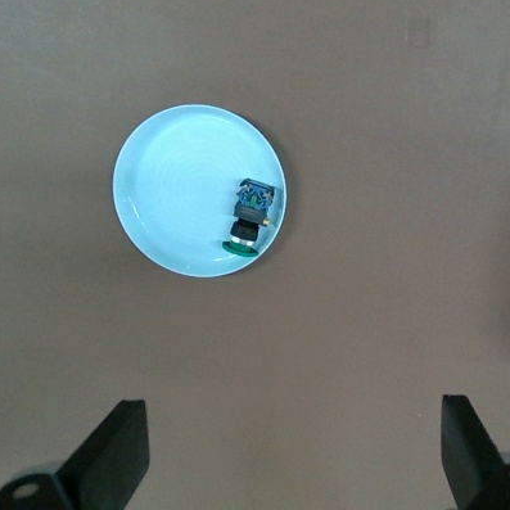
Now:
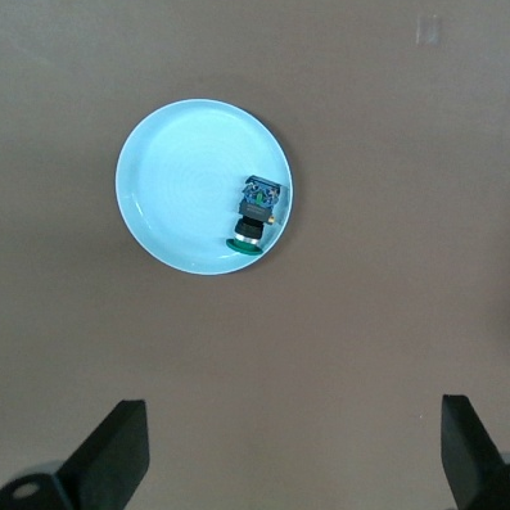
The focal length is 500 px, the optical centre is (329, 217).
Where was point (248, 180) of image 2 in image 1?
[242, 183]
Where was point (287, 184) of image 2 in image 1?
[280, 186]
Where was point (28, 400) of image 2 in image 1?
[31, 404]
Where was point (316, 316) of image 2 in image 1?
[313, 316]
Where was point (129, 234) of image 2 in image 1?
[127, 238]
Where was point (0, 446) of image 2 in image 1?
[4, 451]
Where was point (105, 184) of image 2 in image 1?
[103, 189]
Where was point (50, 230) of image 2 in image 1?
[50, 236]
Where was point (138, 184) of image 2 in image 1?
[135, 189]
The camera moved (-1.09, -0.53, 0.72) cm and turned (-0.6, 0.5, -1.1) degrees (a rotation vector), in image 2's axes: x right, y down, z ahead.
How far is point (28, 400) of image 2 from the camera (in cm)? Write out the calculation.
Match in image 1: (31, 404)
Lens distortion: small
Corrected for the turn = (31, 404) rotated by (0.6, -0.5, 1.1) degrees = (23, 393)
Parallax in y = 393 − 400 = -7 px, too small to triangulate
Depth ≈ 59.0 cm
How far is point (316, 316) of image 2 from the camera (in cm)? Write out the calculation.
Match in image 1: (313, 316)
Lens distortion: small
Corrected for the turn = (313, 316) rotated by (0.6, -0.5, 1.1) degrees = (307, 310)
Parallax in x = 307 − 316 = -9 px, too small to triangulate
Depth ≈ 55.8 cm
